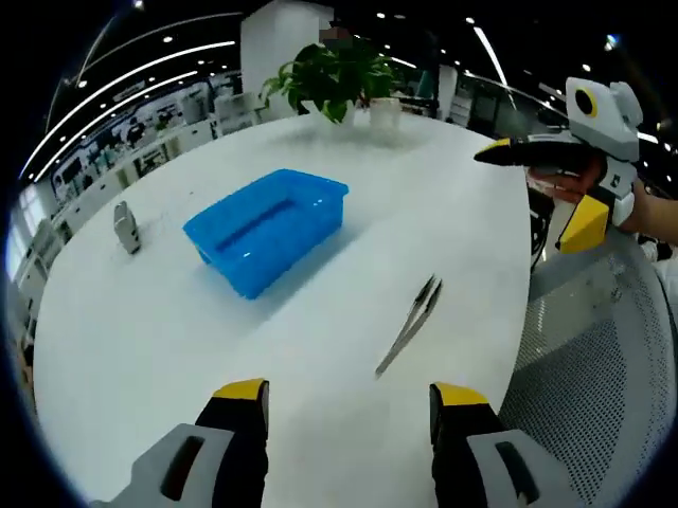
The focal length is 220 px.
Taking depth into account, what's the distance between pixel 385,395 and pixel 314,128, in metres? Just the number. 0.857
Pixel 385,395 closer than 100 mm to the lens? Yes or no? no
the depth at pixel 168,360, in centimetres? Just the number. 14.9
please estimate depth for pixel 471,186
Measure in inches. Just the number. 16.2
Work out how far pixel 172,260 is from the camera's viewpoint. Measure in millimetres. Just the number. 234
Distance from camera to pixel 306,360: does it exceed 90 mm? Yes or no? yes
